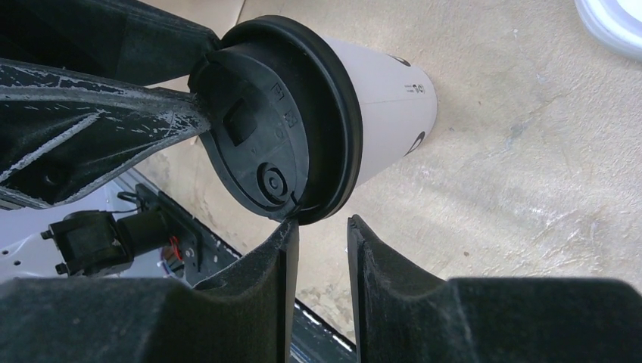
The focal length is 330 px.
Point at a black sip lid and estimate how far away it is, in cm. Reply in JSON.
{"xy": [270, 83], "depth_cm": 11.6}
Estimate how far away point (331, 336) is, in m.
0.334
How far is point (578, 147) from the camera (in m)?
0.165
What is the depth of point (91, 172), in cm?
13.5
